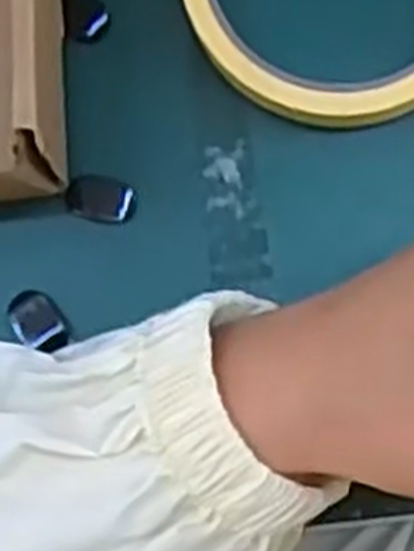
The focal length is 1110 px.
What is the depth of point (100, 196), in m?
0.326
